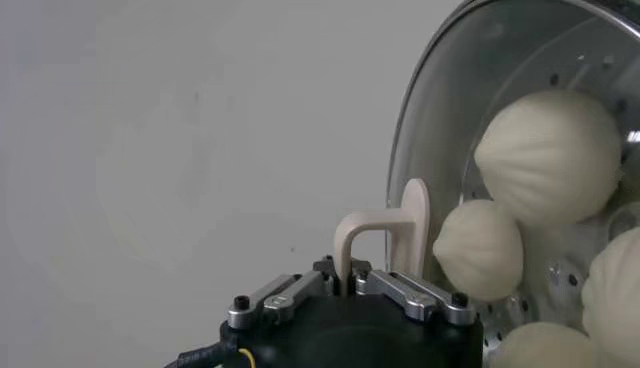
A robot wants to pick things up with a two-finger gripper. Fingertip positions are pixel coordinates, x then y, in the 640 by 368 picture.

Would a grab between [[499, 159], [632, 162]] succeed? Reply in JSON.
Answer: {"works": true}

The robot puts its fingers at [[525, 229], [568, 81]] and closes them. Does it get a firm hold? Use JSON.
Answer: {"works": true}

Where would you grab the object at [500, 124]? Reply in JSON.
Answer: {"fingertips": [[544, 81], [548, 236]]}

